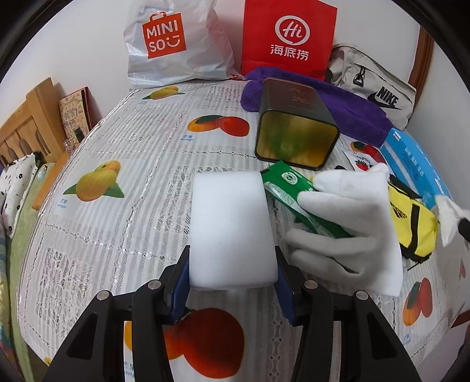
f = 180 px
1. Suppose a camera move to centre the white glove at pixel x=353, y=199 is too large. Which side of centre will the white glove end up on, right or left?
left
2. From the camera's view, which side of the white glove faces away from the white sponge block at pixel x=232, y=254, right or left, so a sideways reach there won't hit the white sponge block at pixel x=232, y=254?
right
